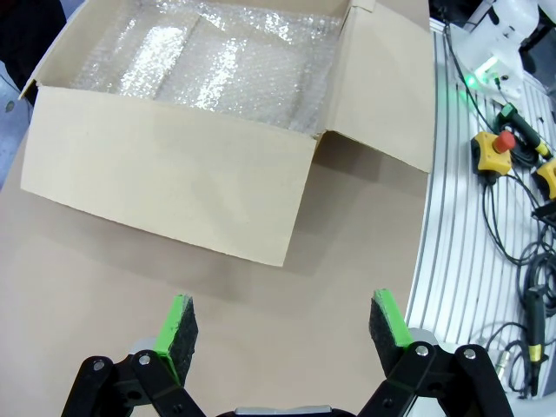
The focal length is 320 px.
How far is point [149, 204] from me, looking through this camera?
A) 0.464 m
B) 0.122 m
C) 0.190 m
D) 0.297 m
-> D
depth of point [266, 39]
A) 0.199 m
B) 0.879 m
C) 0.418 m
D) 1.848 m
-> C
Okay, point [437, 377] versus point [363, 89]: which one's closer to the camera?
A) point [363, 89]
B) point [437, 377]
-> B
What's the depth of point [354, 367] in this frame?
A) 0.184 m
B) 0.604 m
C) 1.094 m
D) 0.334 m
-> D
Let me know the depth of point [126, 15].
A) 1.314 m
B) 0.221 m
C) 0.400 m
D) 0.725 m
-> C
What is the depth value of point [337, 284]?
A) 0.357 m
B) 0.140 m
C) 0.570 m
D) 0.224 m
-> A
